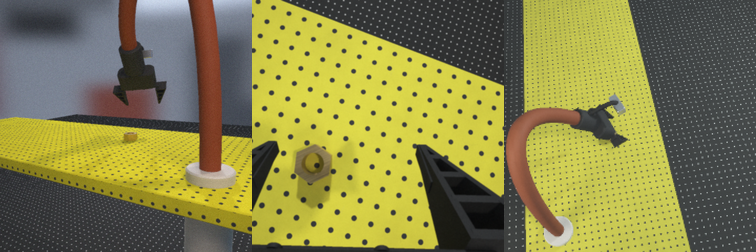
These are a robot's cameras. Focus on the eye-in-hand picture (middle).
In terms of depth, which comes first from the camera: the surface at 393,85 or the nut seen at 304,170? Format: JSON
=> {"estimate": "nut seen at 304,170"}
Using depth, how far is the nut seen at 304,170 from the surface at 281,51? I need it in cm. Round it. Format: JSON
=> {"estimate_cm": 15}
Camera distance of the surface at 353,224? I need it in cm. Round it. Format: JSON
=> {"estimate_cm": 23}
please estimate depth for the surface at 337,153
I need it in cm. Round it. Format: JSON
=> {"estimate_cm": 24}
